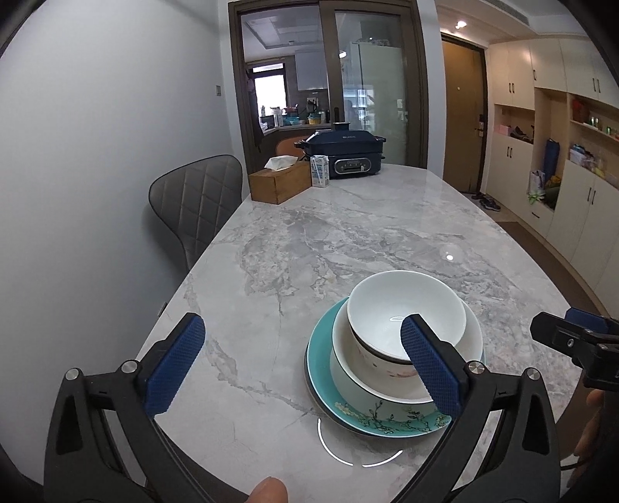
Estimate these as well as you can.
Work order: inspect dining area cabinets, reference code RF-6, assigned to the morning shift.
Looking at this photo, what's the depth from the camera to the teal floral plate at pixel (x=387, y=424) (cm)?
16.7 centimeters
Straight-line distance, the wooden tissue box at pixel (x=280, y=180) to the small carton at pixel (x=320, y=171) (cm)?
16.9 centimeters
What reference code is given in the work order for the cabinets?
RF-6
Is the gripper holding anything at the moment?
It doesn't appear to be holding anything.
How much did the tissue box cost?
The photo doesn't show its price, so I can't tell.
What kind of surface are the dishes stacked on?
They are on a glossy grey and white marble-patterned table.
